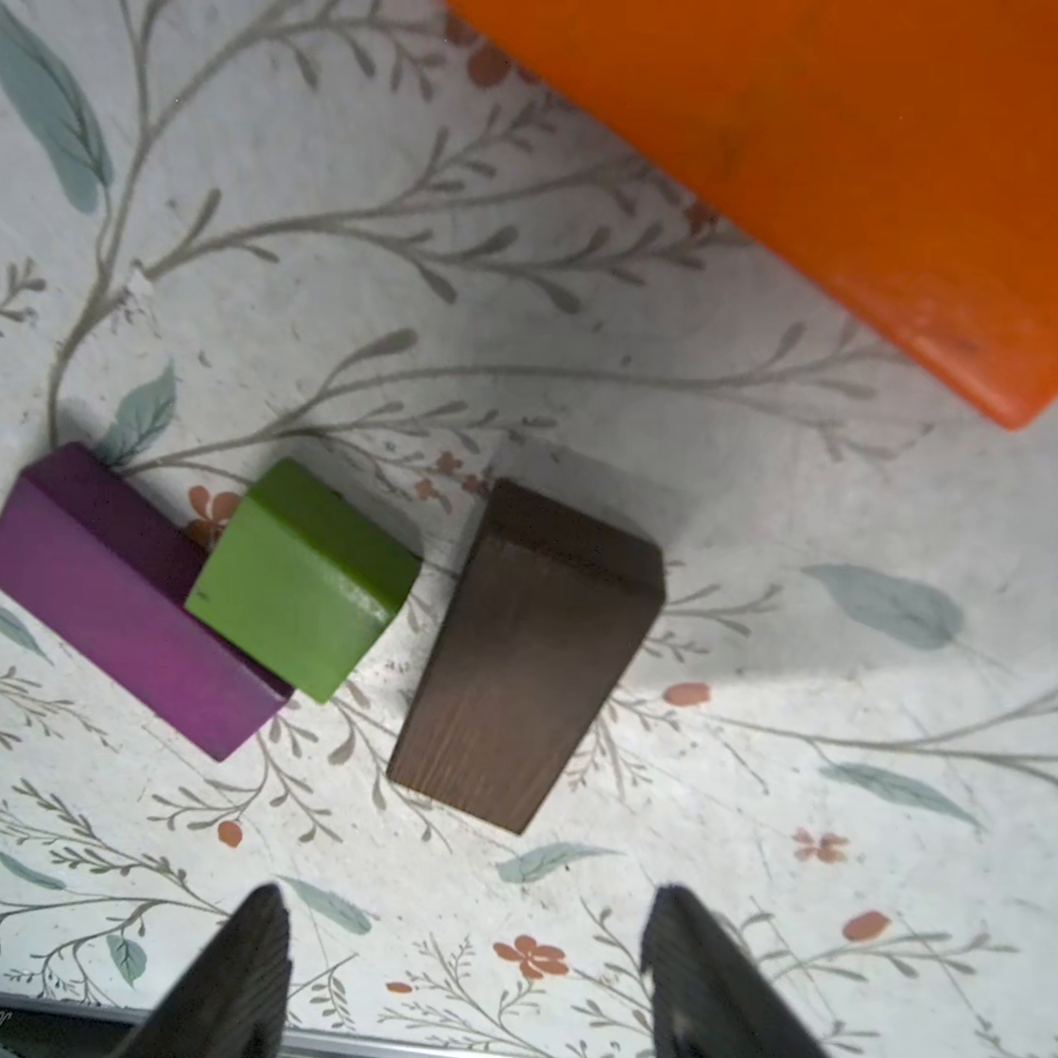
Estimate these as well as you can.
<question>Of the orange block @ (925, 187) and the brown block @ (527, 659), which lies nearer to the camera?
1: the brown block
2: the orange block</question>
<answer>2</answer>
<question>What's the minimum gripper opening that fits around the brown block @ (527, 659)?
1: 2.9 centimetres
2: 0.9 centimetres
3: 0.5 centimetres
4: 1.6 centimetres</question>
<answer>1</answer>
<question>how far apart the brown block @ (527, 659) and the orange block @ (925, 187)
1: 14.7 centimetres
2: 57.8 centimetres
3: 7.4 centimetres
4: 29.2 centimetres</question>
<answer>3</answer>
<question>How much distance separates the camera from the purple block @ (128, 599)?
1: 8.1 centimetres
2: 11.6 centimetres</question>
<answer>2</answer>
